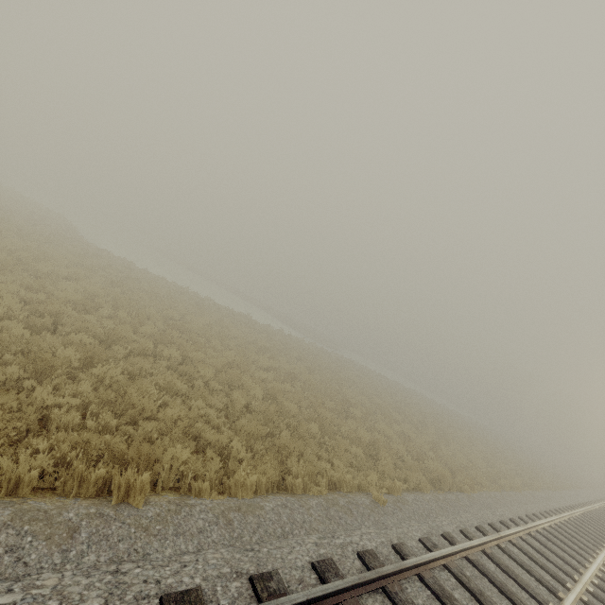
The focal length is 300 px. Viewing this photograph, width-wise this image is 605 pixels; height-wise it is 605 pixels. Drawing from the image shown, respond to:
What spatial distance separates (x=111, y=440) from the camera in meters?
4.84

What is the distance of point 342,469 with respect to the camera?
8484mm

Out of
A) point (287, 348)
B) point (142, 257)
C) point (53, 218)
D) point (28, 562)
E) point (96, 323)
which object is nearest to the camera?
point (28, 562)

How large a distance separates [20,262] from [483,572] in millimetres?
17205

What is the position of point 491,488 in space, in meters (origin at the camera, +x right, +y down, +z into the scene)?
(8.76, 8.63, 14.05)

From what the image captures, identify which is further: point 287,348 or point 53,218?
point 53,218

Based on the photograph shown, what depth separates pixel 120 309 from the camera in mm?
12461

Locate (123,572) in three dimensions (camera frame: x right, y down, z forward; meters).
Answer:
(-1.83, 2.76, 3.09)

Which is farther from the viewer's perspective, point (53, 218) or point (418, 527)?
point (53, 218)

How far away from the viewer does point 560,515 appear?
519 inches

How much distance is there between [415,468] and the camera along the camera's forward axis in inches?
428

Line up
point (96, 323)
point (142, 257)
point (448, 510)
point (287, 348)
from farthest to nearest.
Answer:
point (142, 257) → point (287, 348) → point (96, 323) → point (448, 510)

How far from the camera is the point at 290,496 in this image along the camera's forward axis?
602 cm

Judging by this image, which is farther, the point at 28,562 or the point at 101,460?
the point at 101,460

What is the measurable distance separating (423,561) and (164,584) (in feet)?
14.5

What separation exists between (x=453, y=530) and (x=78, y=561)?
796cm

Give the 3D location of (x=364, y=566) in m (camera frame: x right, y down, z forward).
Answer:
(0.98, 4.16, 4.77)

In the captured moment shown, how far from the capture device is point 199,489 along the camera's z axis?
501 centimetres

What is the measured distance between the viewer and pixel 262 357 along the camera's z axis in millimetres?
16281

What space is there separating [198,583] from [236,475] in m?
2.33
